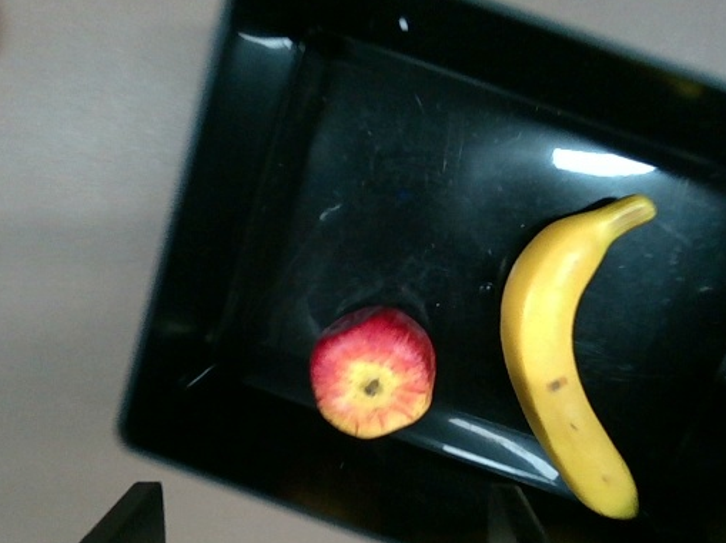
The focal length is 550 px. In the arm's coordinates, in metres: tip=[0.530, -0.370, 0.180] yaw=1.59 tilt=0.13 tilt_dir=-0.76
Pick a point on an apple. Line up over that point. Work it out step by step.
Apple: at (374, 372)
Spot straight below the gripper: (363, 381)
Gap right in the image ≈ 0.005 m
Gap up in the image ≈ 0.005 m
Image right, in the arm's axes = (cos(yaw), sin(yaw)) = (cos(1.59), sin(1.59)) = (-0.019, 1.000)
Image up, in the arm's axes = (-sin(yaw), cos(yaw)) = (-1.000, -0.019)
Move = gap right × image right + gap up × image up = 0.005 × (-0.019, 1.000) + 0.005 × (-1.000, -0.019) = (-0.005, 0.005) m
Goal = tip + move = (0.530, -0.370) + (-0.005, 0.005) = (0.525, -0.365) m
Length of the move = √((-0.005)² + 0.005²) = 0.007 m
Lined up to begin with (within 0.02 m)? 0.007 < 0.02, so yes
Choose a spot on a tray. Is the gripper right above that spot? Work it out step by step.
Tray: at (371, 143)
Spot straight below the gripper: (363, 381)
Gap right in the image ≈ 0.001 m
Gap up in the image ≈ 0.126 m
Image right, in the arm's axes = (cos(yaw), sin(yaw)) = (cos(1.59), sin(1.59)) = (-0.019, 1.000)
Image up, in the arm's axes = (-sin(yaw), cos(yaw)) = (-1.000, -0.019)
Move = gap right × image right + gap up × image up = 0.001 × (-0.019, 1.000) + 0.126 × (-1.000, -0.019) = (-0.126, -0.001) m
Goal = tip + move = (0.530, -0.370) + (-0.126, -0.001) = (0.404, -0.371) m
Length of the move = √((-0.126)² + (-0.001)²) = 0.126 m
Lined up (within 0.02 m)? 0.126 ≥ 0.02, so no
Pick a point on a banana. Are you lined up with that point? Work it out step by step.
Banana: at (558, 364)
Spot straight below the gripper: (363, 381)
Gap right in the image ≈ 0.104 m
Gap up in the image ≈ 0.003 m
Image right, in the arm's axes = (cos(yaw), sin(yaw)) = (cos(1.59), sin(1.59)) = (-0.019, 1.000)
Image up, in the arm's axes = (-sin(yaw), cos(yaw)) = (-1.000, -0.019)
Move = gap right × image right + gap up × image up = 0.104 × (-0.019, 1.000) + 0.003 × (-1.000, -0.019) = (-0.005, 0.104) m
Goal = tip + move = (0.530, -0.370) + (-0.005, 0.104) = (0.525, -0.266) m
Length of the move = √((-0.005)² + 0.104²) = 0.104 m
Lined up (within 0.02 m)? 0.104 ≥ 0.02, so no
